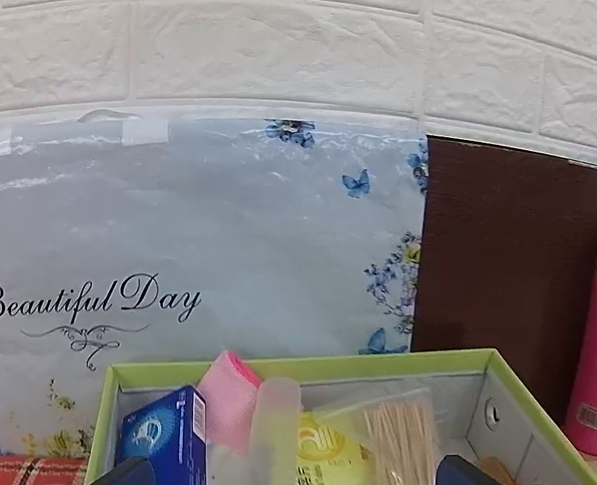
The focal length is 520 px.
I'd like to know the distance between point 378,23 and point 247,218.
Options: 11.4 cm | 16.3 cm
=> 16.3 cm
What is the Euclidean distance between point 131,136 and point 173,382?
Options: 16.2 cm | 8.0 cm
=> 16.2 cm
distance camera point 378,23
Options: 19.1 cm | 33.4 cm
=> 33.4 cm
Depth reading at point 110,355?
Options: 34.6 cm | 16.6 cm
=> 34.6 cm
